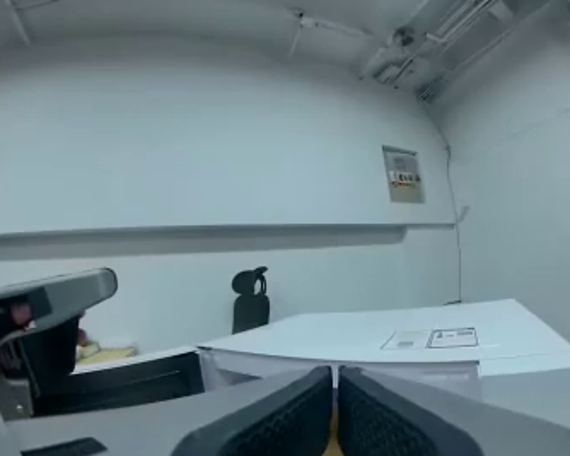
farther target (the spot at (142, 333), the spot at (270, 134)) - The spot at (270, 134)
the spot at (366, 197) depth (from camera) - 6.7 ft
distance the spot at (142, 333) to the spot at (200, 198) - 3.1 ft
